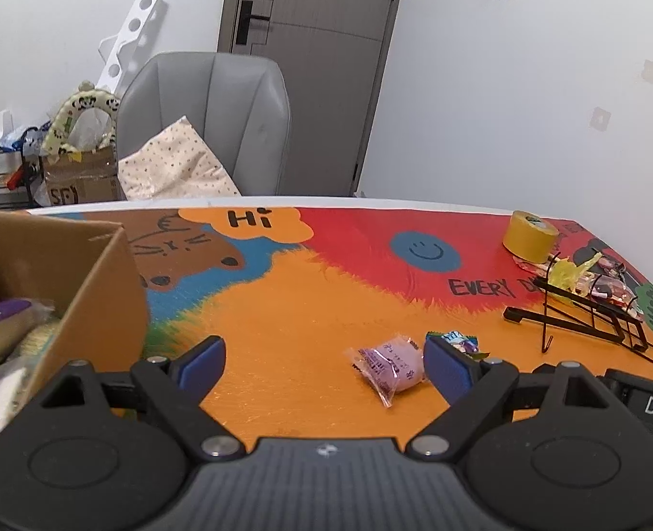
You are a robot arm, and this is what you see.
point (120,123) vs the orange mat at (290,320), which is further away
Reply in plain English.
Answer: That's point (120,123).
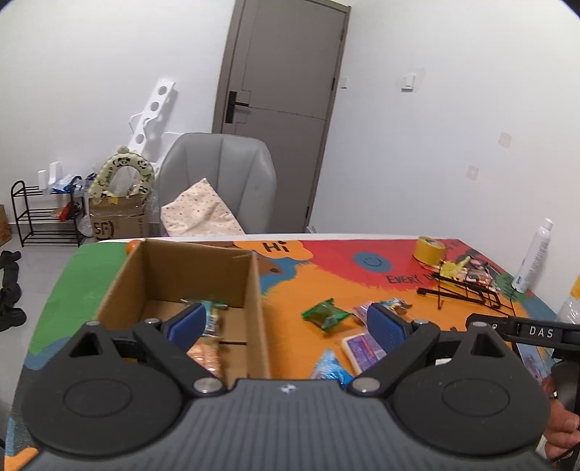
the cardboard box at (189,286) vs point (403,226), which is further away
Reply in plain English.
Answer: That's point (403,226).
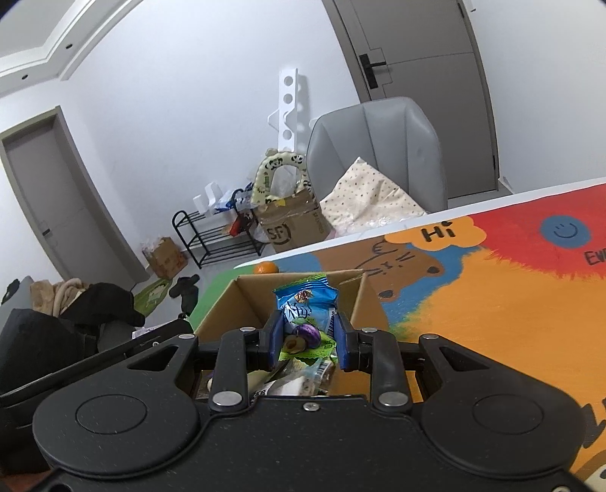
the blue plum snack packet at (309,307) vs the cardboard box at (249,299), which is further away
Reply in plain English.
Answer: That's the cardboard box.
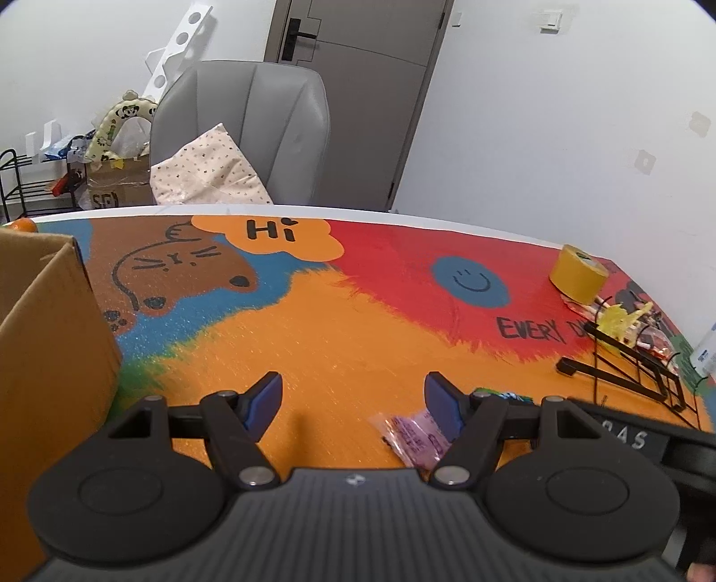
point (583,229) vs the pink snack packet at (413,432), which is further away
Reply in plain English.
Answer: That's point (583,229).
